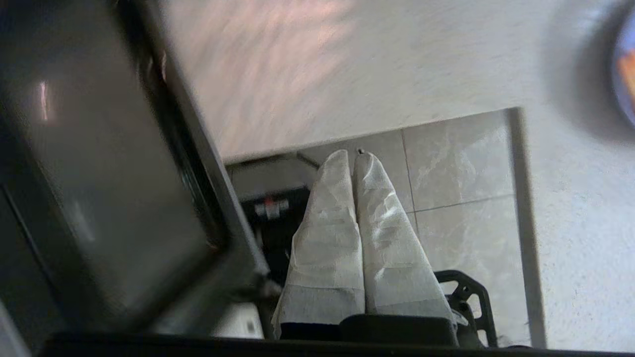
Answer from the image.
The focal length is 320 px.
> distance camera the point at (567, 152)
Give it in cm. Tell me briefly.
Close to 37.9 cm.
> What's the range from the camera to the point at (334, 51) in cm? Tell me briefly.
35.7 cm or so.
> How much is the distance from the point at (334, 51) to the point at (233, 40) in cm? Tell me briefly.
Roughly 11.3 cm in a straight line.
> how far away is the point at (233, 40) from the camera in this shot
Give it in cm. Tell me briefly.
Its depth is about 35.7 cm.
